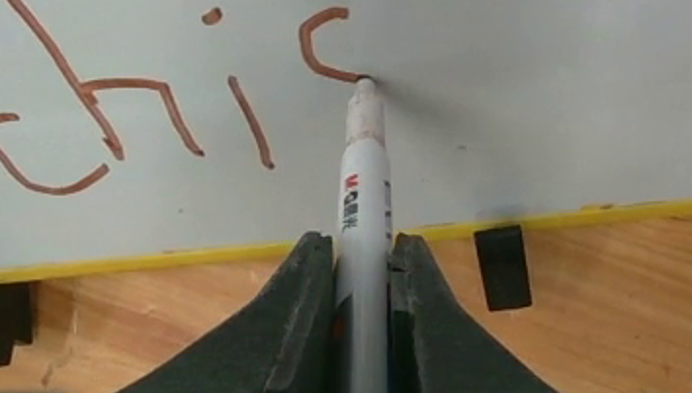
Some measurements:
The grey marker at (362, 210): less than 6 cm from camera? no
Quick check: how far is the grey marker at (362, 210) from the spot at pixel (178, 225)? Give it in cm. approximately 10.4 cm
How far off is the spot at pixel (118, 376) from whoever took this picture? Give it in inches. approximately 10.9 in
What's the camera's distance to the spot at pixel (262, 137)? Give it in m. approximately 0.210 m
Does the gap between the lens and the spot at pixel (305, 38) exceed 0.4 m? no
